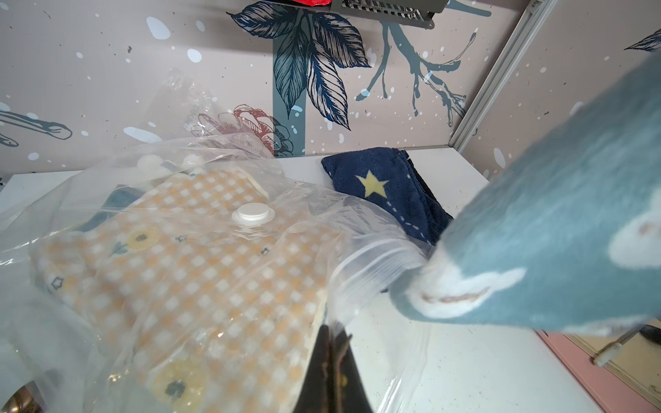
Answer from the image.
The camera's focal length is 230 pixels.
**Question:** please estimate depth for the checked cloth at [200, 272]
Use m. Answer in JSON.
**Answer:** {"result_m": 0.285}

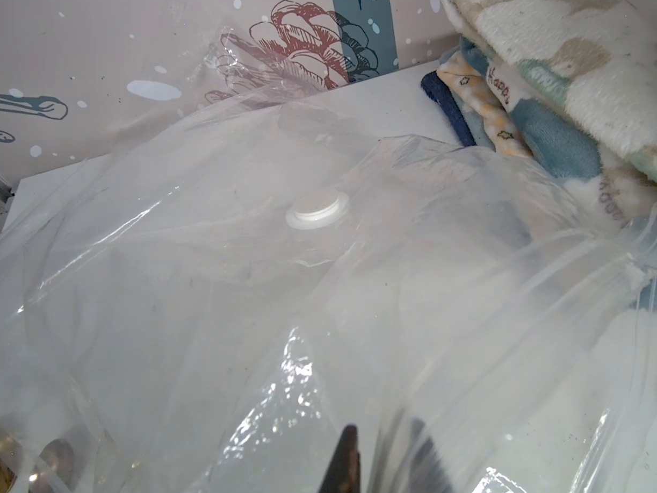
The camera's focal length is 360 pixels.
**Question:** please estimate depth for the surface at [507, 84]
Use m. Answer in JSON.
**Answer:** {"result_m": 0.325}

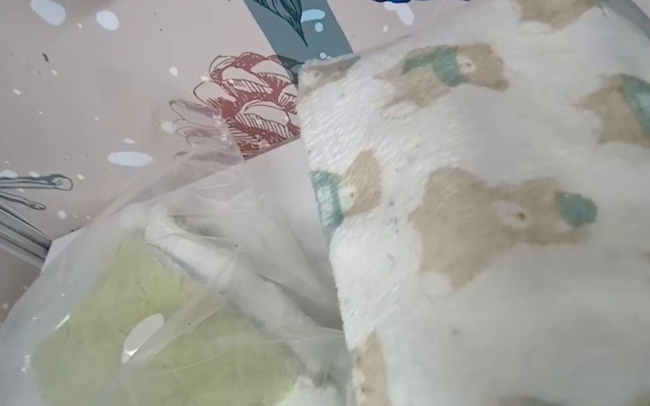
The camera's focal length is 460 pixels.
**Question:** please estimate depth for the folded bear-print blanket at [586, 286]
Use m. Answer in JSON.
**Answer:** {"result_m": 0.183}

